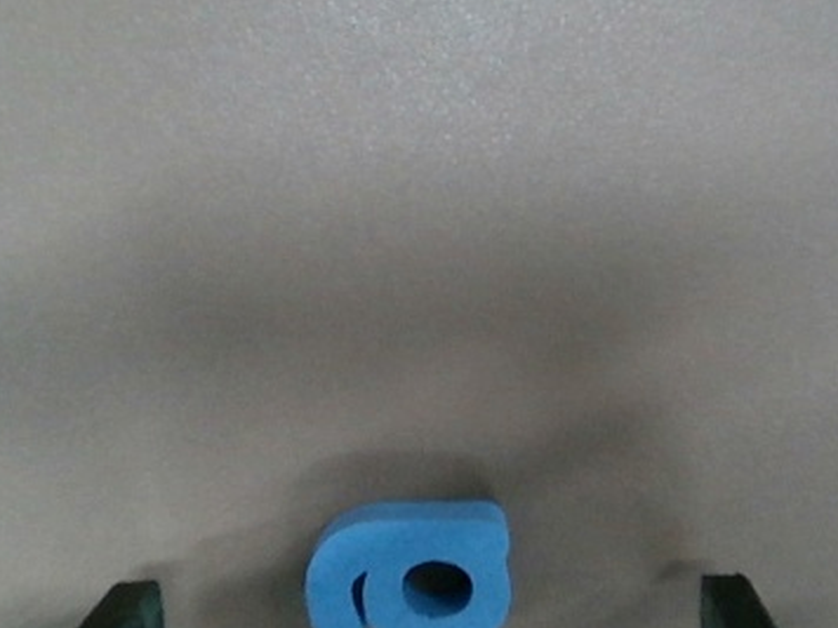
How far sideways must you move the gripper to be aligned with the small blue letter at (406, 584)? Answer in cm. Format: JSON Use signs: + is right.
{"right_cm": -0.4}
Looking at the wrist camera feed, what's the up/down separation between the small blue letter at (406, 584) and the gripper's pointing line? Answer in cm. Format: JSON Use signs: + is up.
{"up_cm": 0.7}
